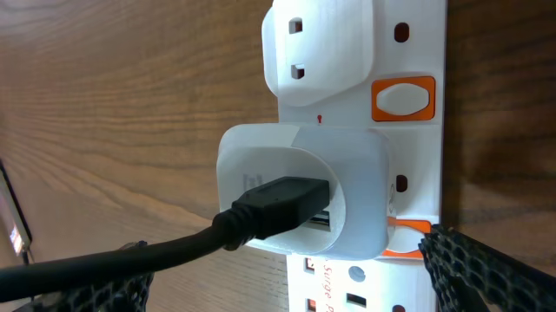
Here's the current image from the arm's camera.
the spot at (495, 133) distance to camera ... 10.6 cm.
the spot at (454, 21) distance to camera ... 10.7 cm.
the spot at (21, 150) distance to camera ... 40.0 cm.
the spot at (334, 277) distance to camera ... 12.4 cm.
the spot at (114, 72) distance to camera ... 23.9 cm.
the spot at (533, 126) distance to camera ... 10.0 cm.
